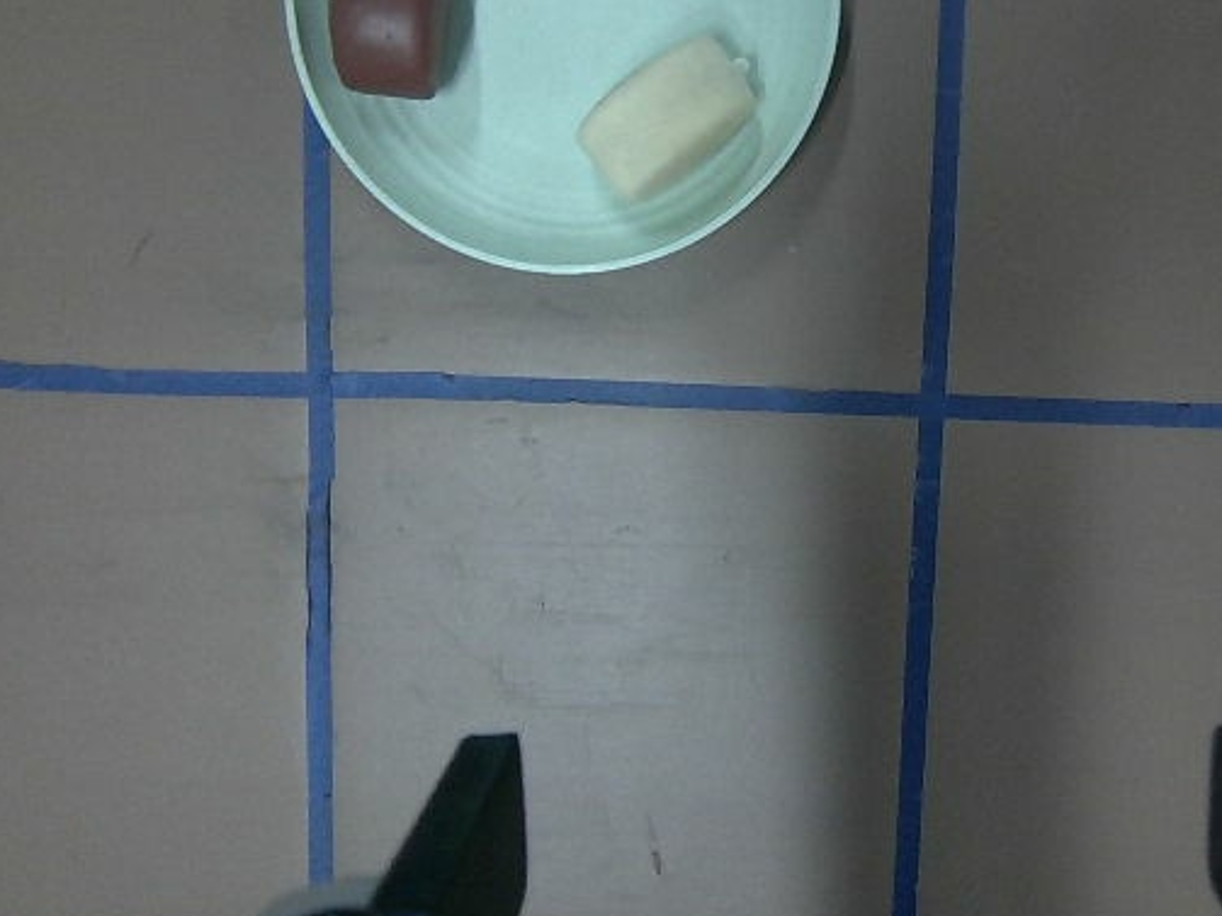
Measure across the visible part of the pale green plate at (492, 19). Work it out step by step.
True size ~ 19.8 cm
Edge pixels: (287, 19), (836, 19)
Size in the image = 836 - 287 = 549 px
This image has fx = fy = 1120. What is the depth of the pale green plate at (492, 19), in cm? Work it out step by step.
Distance from the camera = focal length * true size / size in the image = 1120 * 19.8 / 549 = 40.4 cm
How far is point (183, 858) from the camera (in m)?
0.463
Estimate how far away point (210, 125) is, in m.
0.431
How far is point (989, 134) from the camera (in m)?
0.433
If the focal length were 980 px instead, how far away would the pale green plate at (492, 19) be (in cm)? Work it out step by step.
Distance from the camera = focal length * true size / size in the image = 980 * 19.8 / 549 = 35.3 cm
